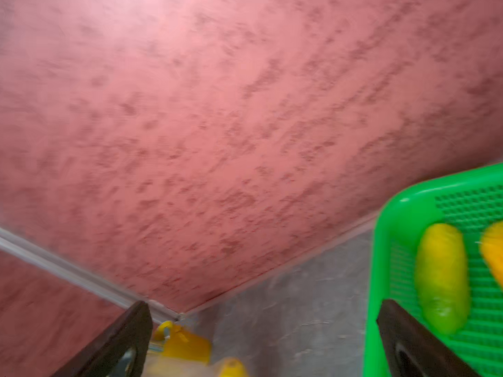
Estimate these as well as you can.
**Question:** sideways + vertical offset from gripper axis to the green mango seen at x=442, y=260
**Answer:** To line the gripper up with the green mango seen at x=442, y=260 in its own frame, it should move 20.4 cm to the right and 10.7 cm down.

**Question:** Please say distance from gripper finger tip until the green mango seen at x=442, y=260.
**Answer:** Around 27.1 cm to the green mango seen at x=442, y=260.

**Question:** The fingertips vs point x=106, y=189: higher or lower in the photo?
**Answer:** The fingertips are lower in the photo.

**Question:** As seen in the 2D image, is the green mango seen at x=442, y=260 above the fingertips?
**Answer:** Yes.

